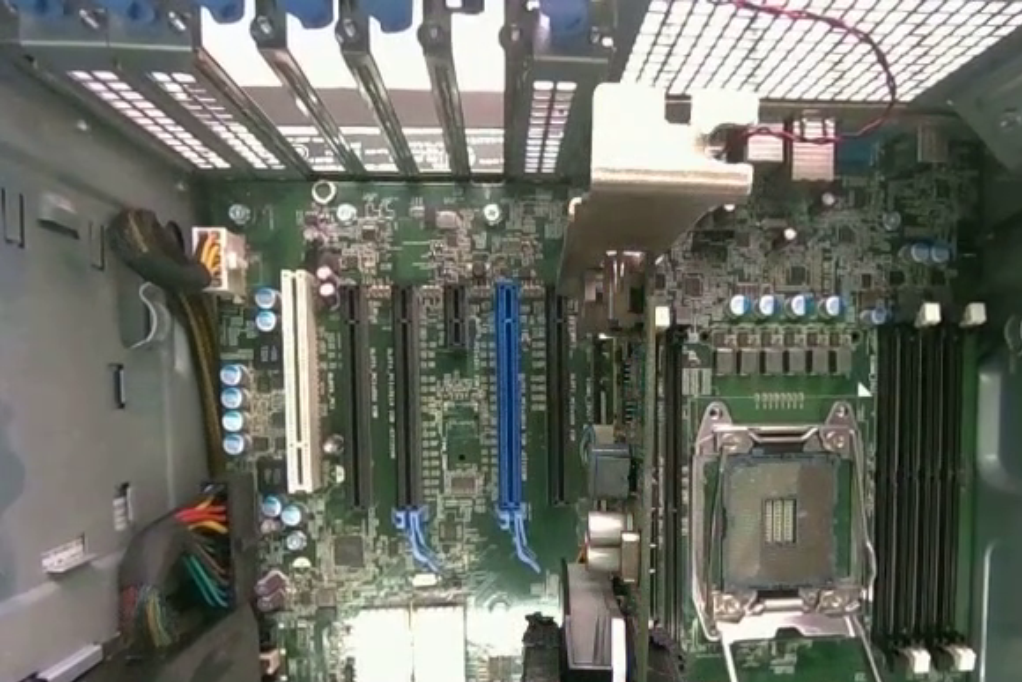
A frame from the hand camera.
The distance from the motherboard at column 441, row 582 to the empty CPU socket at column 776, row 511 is 14.5 cm.
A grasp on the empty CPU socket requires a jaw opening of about 7.9 cm.
